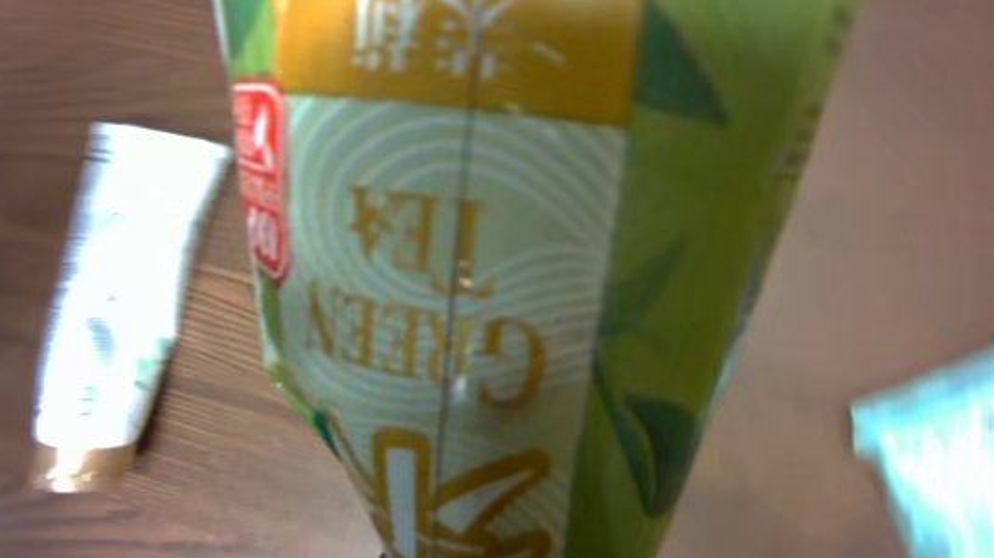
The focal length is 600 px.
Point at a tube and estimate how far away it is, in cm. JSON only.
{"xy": [153, 175], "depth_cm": 34.9}
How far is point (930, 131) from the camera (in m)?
0.332
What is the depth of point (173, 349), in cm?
37.2
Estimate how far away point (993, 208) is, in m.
0.329
